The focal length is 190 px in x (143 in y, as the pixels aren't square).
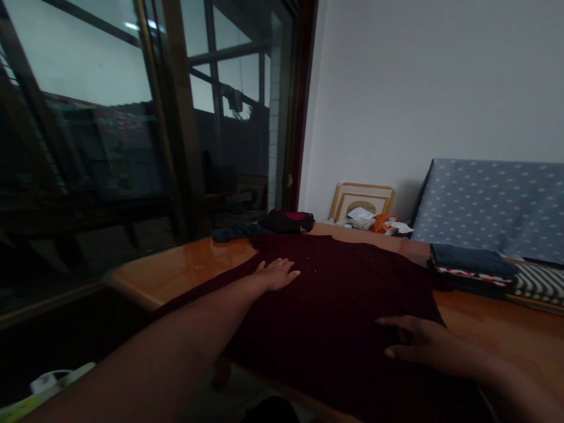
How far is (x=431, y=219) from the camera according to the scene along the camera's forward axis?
115.5 centimetres

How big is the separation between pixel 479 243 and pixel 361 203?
2.856 feet

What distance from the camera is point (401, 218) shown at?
135.0 centimetres

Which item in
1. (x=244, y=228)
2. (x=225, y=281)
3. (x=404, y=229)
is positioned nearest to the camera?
(x=225, y=281)

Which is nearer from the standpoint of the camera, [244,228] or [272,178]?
[244,228]

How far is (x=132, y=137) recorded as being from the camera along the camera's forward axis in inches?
77.15

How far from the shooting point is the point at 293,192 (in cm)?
157.4

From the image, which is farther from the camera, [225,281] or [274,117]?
[274,117]

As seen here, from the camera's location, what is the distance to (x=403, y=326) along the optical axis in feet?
0.943

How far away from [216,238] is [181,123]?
0.586 m

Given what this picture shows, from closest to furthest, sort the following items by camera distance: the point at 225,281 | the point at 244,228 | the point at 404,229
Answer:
the point at 225,281 < the point at 244,228 < the point at 404,229

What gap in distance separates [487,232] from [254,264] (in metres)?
1.465

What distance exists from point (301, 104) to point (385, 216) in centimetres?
123.5

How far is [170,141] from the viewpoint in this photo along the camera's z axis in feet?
2.734

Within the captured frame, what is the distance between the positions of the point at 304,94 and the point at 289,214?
117.6 cm

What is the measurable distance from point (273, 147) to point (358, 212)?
3.273 feet

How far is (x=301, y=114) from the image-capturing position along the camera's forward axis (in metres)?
1.367

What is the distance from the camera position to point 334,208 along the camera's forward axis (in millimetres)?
1712

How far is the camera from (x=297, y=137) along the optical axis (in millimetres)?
1436

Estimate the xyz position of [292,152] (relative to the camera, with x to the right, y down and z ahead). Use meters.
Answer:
(0.086, -0.607, 1.477)

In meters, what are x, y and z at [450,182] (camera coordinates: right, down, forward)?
(1.039, -0.238, 1.047)

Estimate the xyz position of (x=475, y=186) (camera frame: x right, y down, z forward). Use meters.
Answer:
(1.162, -0.204, 0.995)
